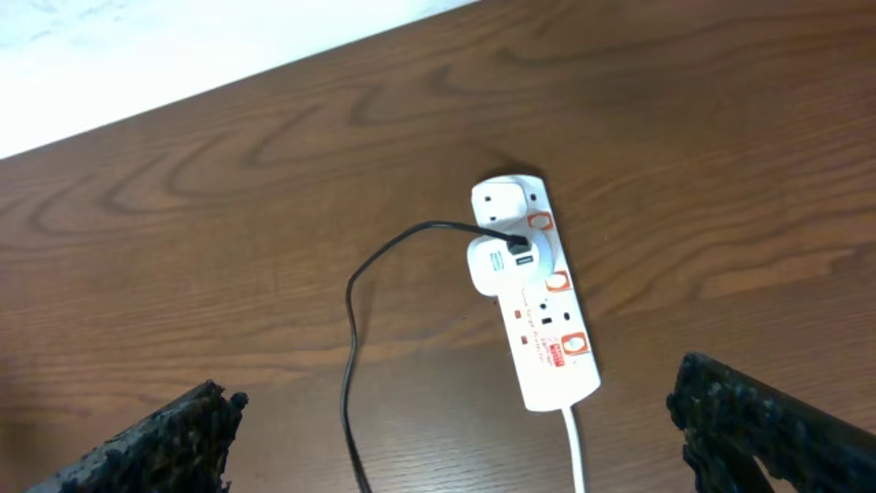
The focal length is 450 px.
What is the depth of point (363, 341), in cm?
44.0
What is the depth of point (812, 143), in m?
0.39
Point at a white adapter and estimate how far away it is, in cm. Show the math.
Location: (522, 274)
Endpoints: (509, 343), (583, 322)
Apparent size = √((583 - 509)² + (343 - 322)²) = 77 px
Real size ≈ 6.6 cm
Depth = focal length · real size / apparent size = 450 · 6.6 / 77 = 38.6 cm
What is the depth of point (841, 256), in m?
0.36
